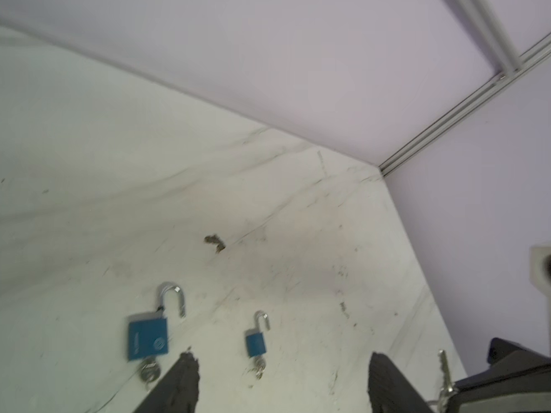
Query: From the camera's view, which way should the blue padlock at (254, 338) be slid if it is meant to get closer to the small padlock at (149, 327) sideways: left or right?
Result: left
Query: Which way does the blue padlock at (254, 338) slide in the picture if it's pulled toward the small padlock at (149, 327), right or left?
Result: left
